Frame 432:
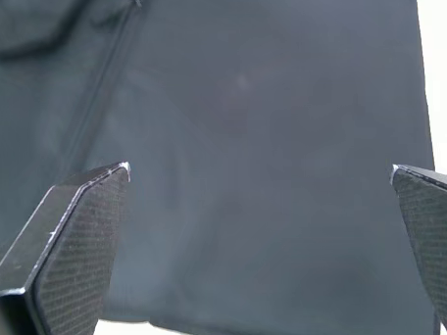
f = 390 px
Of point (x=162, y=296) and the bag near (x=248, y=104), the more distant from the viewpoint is the bag near (x=248, y=104).
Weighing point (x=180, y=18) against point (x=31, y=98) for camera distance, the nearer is point (x=31, y=98).
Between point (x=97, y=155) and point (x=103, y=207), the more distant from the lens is point (x=97, y=155).
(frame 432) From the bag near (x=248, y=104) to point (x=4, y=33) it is 16.6 centimeters.
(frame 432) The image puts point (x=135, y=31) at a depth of 26.9 centimeters.
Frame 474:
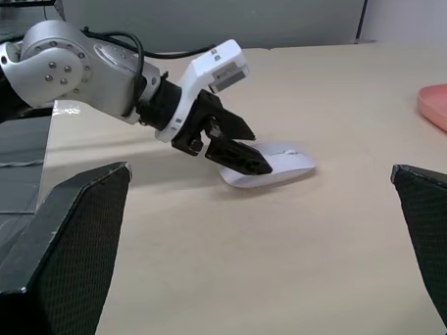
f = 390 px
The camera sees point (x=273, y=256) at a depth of 34.6 centimeters.
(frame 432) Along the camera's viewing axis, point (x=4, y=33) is 24.4 centimeters out.
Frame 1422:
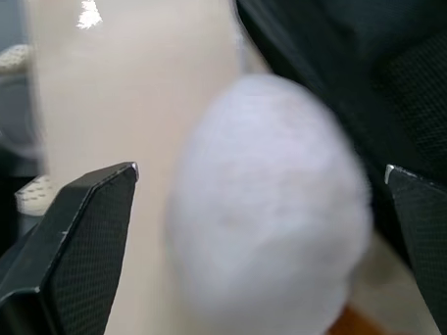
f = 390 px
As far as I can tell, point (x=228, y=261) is 8.9 centimeters from the camera.
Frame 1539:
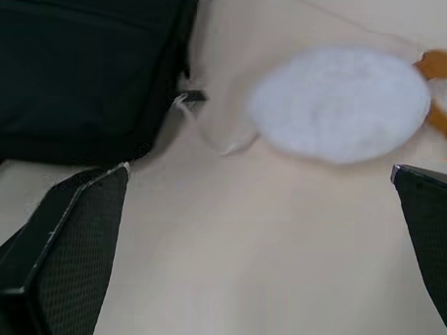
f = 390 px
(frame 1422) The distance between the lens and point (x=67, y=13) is 18.9 centimeters.
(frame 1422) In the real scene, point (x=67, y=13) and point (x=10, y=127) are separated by 20.0 centimeters, point to point.
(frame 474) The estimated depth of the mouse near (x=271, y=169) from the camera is 42.0 centimeters.
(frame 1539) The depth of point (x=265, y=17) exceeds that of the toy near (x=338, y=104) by 6.1 centimeters.
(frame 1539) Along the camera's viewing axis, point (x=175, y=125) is 24.7 centimeters out.
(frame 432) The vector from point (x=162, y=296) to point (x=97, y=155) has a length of 9.1 centimeters.
